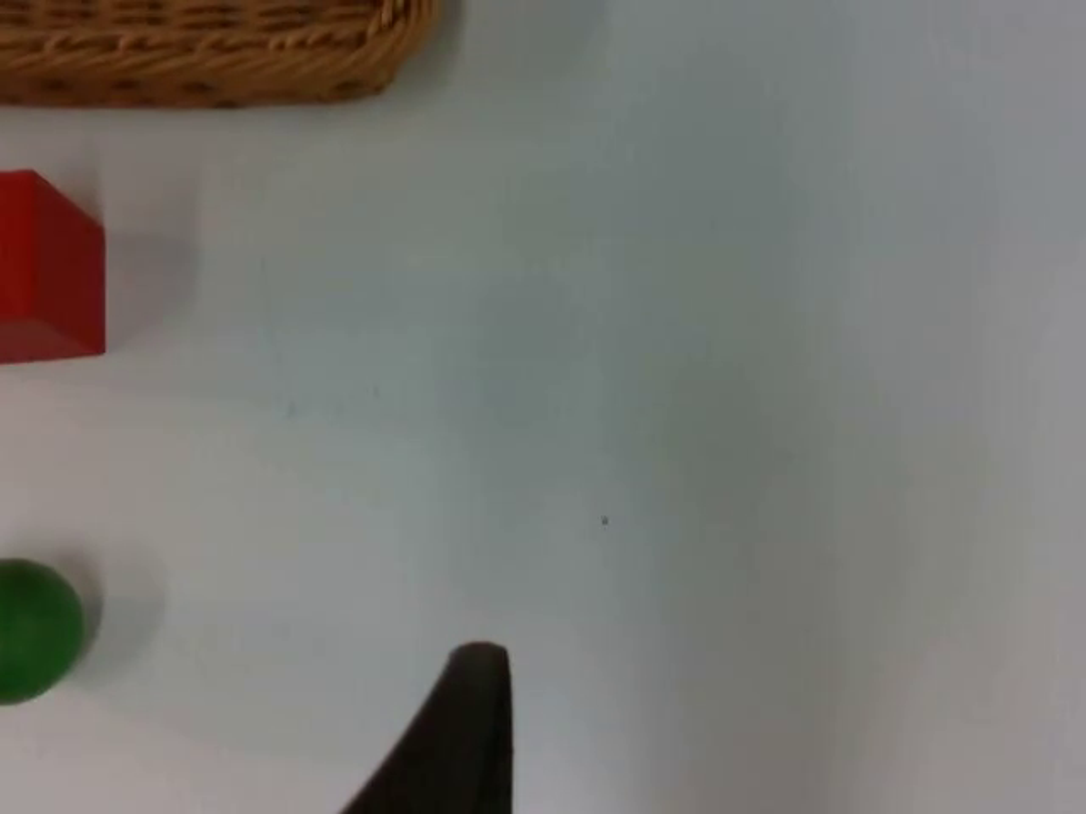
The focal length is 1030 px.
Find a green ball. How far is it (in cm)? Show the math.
Position in the image: (34, 630)
Edges: (46, 565), (46, 691)
Size in pixels = 691 − 565 = 126 px
Real size ≈ 3.9 cm
Depth = focal length × real size ÷ size in pixels = 1030 × 3.9 ÷ 126 = 31.9 cm
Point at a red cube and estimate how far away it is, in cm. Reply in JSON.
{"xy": [46, 270], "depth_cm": 32.6}
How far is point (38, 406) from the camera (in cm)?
36.6
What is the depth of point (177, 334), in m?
0.369
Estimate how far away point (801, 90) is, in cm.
38.2
